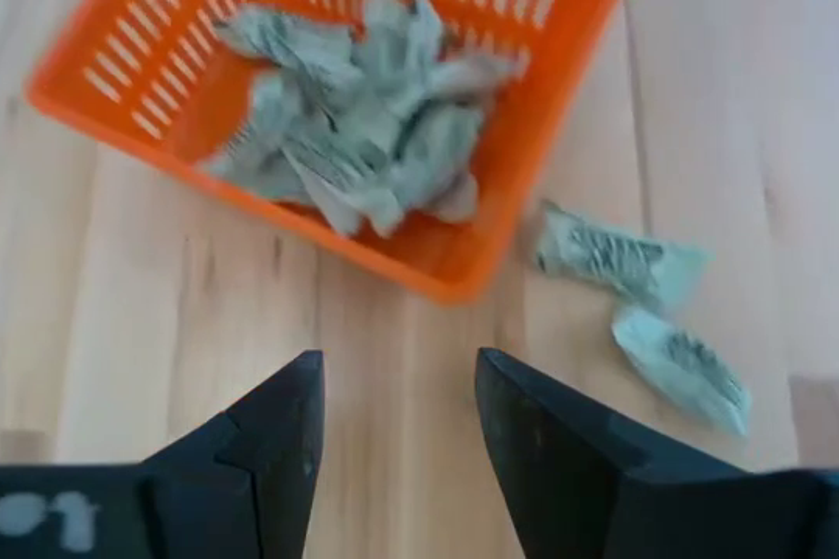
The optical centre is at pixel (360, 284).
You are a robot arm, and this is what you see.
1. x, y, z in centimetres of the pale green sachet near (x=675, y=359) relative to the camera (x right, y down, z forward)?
(10.4, 2.5, 16.4)
